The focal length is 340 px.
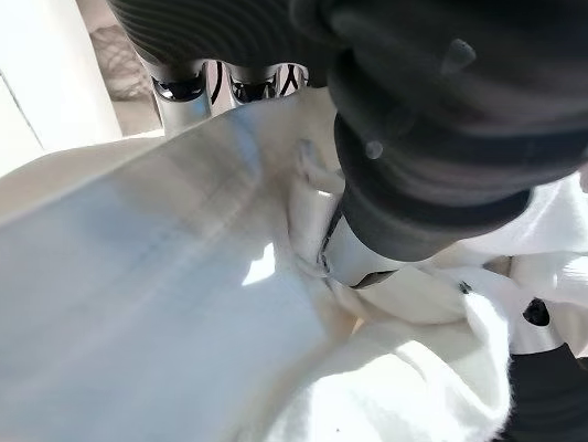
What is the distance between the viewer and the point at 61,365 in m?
0.078

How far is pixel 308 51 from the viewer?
0.229 ft

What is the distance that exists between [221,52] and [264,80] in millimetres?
25

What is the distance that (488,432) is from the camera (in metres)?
0.069

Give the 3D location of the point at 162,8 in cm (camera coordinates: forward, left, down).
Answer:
(7.4, 2.6, -4.3)

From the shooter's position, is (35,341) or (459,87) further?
(35,341)

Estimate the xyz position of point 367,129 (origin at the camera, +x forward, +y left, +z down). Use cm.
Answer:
(6.4, -1.3, -1.6)

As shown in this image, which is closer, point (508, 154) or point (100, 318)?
point (508, 154)

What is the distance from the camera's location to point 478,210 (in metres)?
0.069

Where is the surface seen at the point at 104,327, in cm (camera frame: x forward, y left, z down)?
(8.0, 4.5, 2.5)

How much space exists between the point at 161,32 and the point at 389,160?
0.059 meters

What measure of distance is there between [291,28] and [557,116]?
44mm

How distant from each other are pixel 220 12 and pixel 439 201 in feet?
0.180

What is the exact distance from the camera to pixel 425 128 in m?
0.057

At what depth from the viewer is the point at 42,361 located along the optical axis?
77 millimetres

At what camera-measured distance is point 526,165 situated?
0.195ft

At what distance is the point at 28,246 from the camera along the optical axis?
3.05 inches

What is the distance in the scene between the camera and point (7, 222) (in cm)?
7.6
